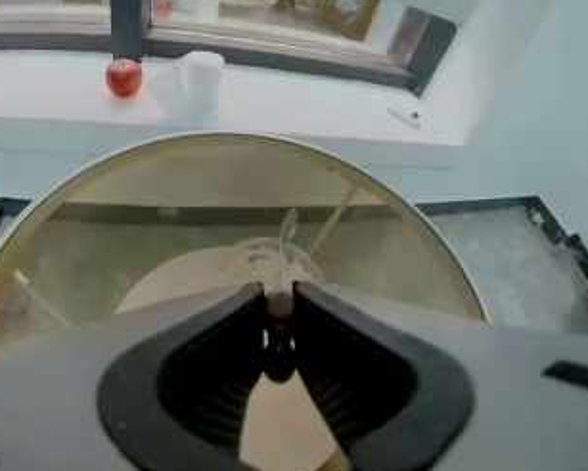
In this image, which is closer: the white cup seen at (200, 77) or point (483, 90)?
The white cup seen at (200, 77).

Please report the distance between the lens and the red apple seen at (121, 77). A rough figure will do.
18 in.

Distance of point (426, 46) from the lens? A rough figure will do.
30 in.

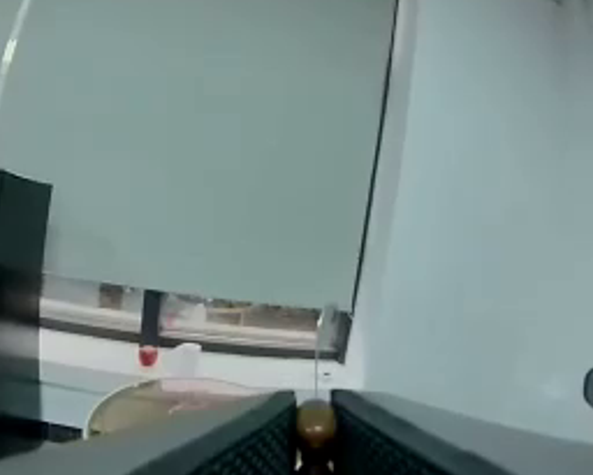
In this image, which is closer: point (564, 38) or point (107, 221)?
Point (107, 221).

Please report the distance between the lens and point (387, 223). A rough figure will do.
56 in.

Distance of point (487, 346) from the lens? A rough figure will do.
61 in.

